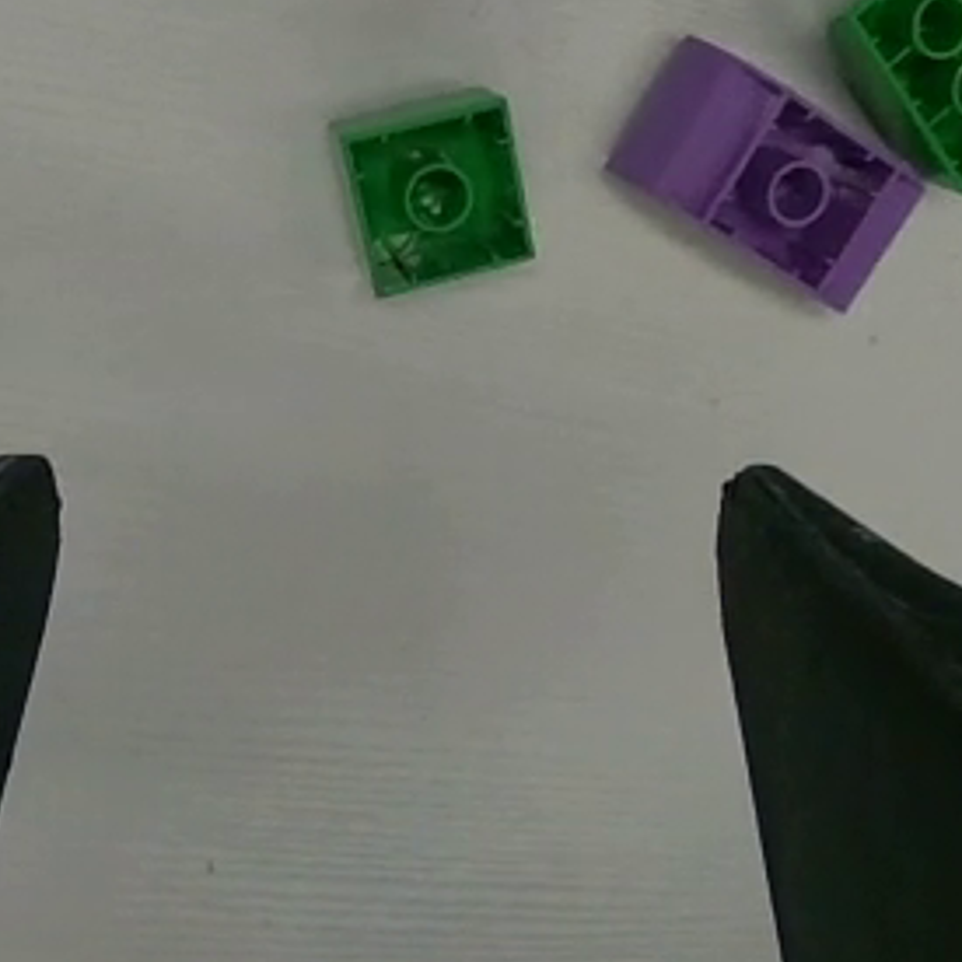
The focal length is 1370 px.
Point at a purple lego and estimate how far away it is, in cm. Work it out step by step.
Pixel: (725, 141)
Edges: (644, 96), (886, 244)
Span in pixels = sqrt((886 - 644)^2 + (244 - 96)^2) = 284 px
Real span: about 5.8 cm
Depth = focal length * real span / span in pixels = 1370 * 5.8 / 284 = 28.0 cm
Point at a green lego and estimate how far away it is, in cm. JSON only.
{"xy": [949, 61], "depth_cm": 27.0}
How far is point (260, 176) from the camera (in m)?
0.27
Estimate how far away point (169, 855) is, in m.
0.31
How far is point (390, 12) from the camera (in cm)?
26.3
